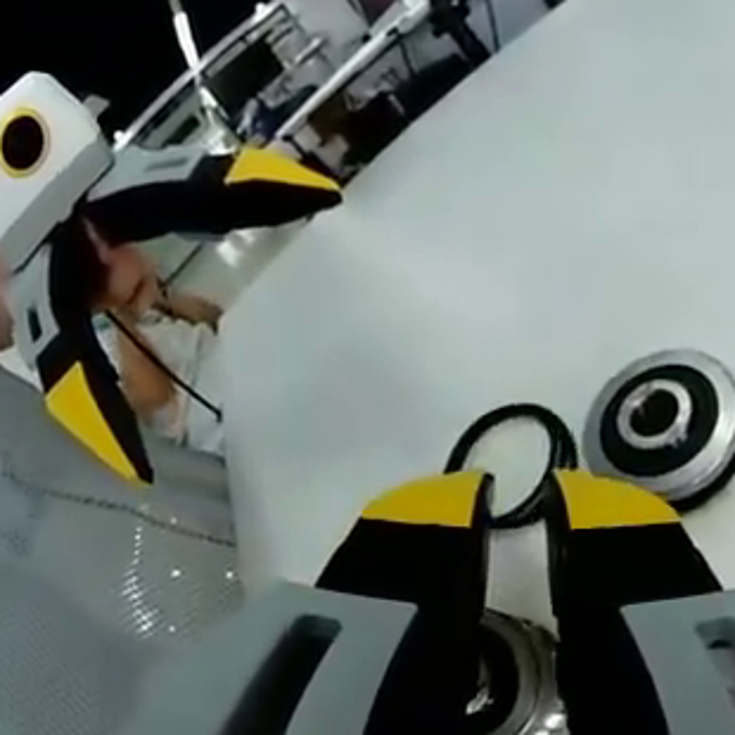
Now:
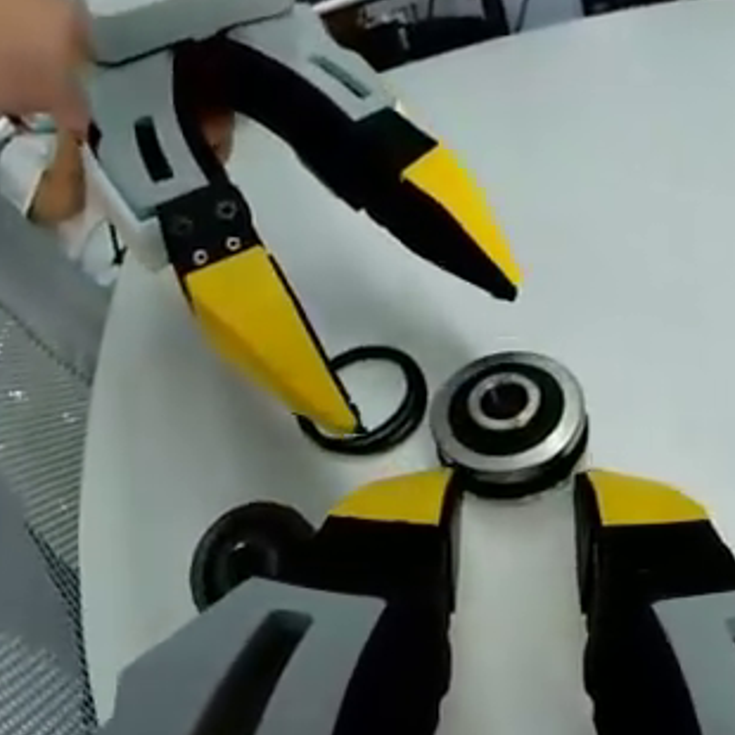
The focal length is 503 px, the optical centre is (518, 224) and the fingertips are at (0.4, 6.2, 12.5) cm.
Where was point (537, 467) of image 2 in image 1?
[717, 469]
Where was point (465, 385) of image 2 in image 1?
[609, 410]
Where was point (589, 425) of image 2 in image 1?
out of view
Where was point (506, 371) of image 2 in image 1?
[645, 380]
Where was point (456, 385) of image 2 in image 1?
[599, 414]
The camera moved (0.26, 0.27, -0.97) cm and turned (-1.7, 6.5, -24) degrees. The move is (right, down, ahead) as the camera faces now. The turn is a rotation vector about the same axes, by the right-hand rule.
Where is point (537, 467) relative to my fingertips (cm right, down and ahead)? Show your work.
In image 1: (717, 469)
Lens distortion: too large to triangulate
Estimated depth ≈ 11.4 cm
Right of the camera ≈ 0.5 cm
Down from the camera ≈ 6.0 cm
From the fingertips = (right, down, depth) - fingertips = (0.5, 6.0, 11.4) - (0.4, 6.2, 12.5) = (0.1, -0.2, -1.1) cm
If I closed now, would that point be between the fingertips? yes
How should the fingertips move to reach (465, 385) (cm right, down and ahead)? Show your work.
In image 1: (609, 410)
Lens distortion: too large to triangulate
Estimated depth ≈ 13.6 cm
Right of the camera ≈ -1.5 cm
Down from the camera ≈ 4.5 cm
From the fingertips = (right, down, depth) - fingertips = (-1.5, 4.5, 13.6) - (0.4, 6.2, 12.5) = (-1.9, -1.7, 1.1) cm
If I closed now, would that point be between the fingertips? maybe
